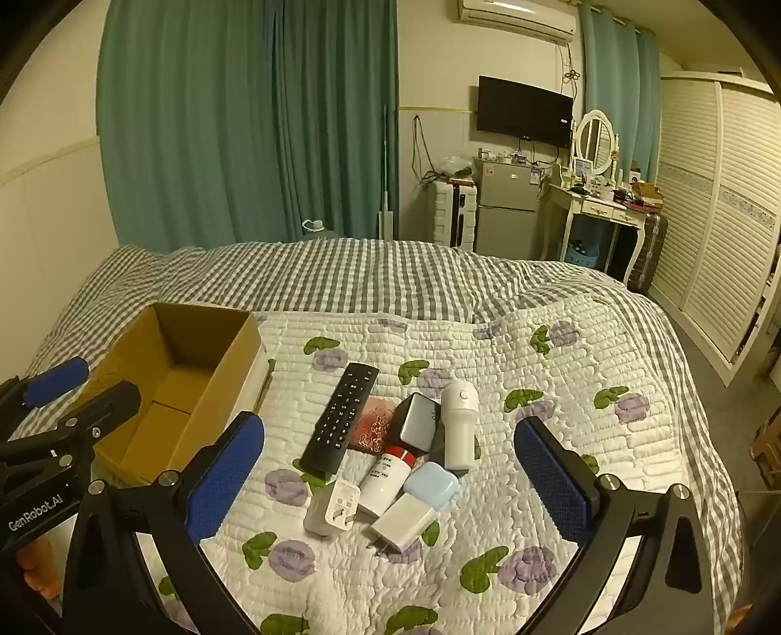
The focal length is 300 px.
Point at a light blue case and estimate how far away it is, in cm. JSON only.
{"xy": [432, 484], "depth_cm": 27.9}
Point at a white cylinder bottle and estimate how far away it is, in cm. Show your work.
Position in the image: (460, 425)
Edges: (444, 428), (476, 428)
Size in pixels = 476 - 444 = 32 px
Actual size ≈ 3.4 cm
Distance from the camera = focal length × actual size / size in pixels = 300 × 3.4 / 32 = 31.9 cm
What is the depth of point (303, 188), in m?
2.12
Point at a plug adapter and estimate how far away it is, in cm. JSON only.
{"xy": [335, 506], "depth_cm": 23.3}
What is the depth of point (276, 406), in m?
0.35
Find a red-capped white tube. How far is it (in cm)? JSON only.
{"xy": [386, 481], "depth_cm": 27.0}
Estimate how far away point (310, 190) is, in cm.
213.8
